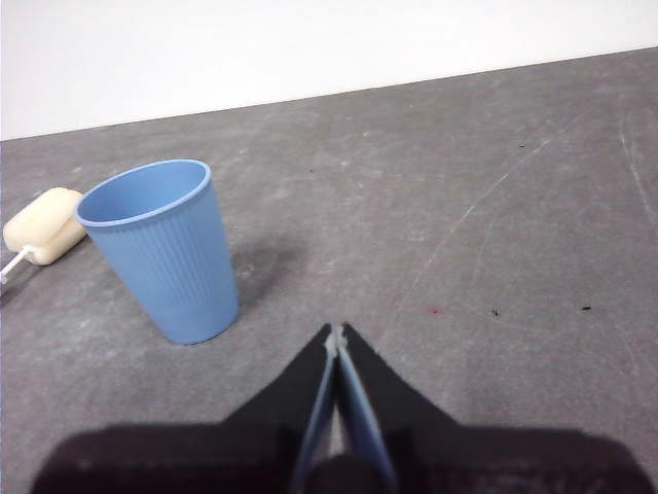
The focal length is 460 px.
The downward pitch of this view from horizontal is 34°.
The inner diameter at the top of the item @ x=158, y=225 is 0.07 m.
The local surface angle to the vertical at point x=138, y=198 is 11°.
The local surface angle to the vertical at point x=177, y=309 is 7°.
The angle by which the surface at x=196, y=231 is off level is 83°.
